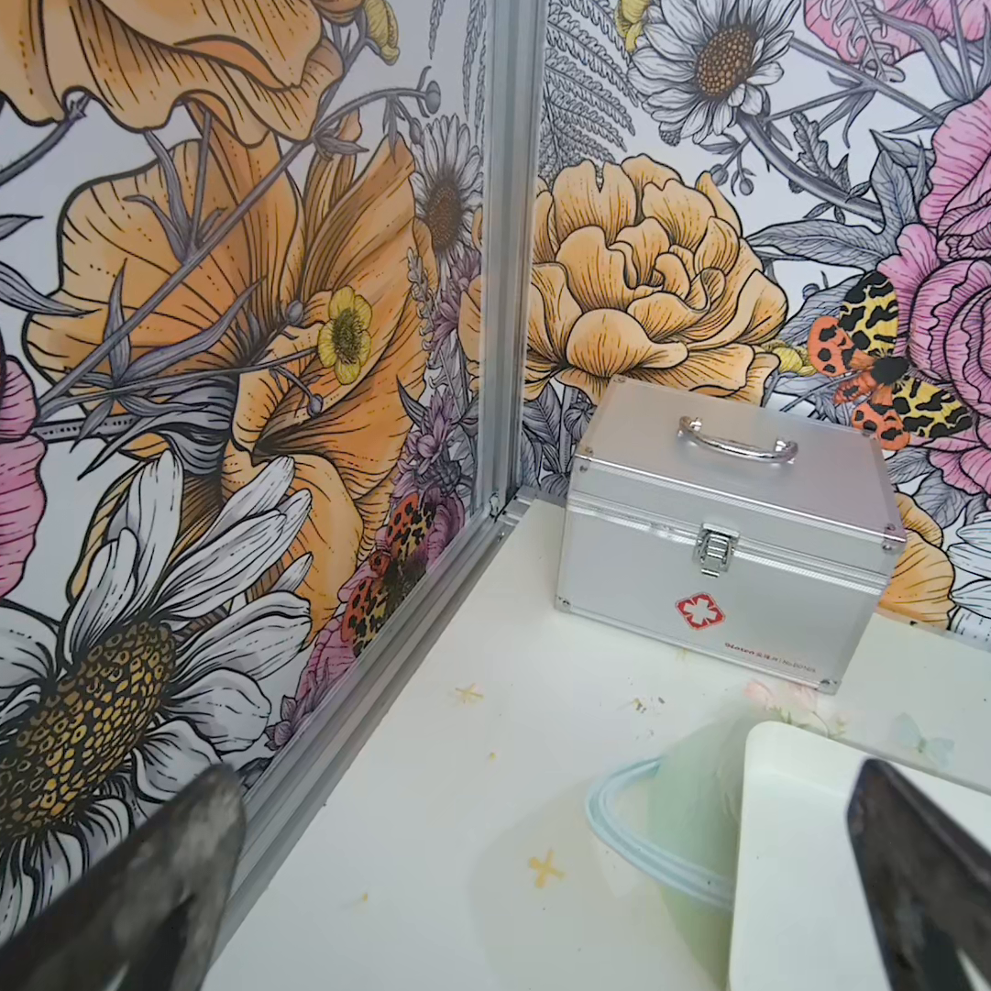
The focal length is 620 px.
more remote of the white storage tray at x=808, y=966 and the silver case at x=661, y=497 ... silver case
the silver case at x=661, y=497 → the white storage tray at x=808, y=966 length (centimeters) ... 28.8
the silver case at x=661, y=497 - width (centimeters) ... 24.9
